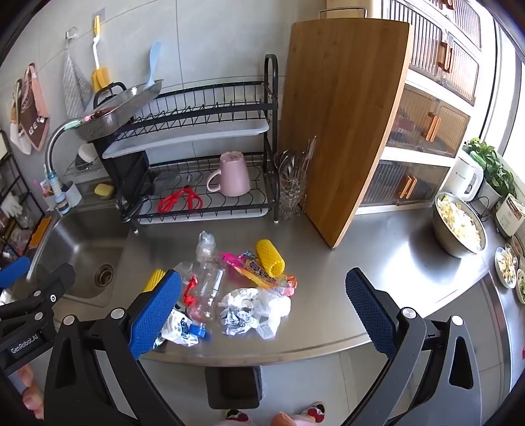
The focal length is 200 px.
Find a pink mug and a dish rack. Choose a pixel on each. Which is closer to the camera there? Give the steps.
Pink mug: at (234, 183), depth ≈ 51.7 cm
Dish rack: at (223, 108), depth ≈ 29.9 cm
Comparison: 29.9 < 51.7
Closer to the camera: dish rack
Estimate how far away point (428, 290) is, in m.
0.359
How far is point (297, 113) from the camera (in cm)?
46.7
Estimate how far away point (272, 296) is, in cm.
34.6
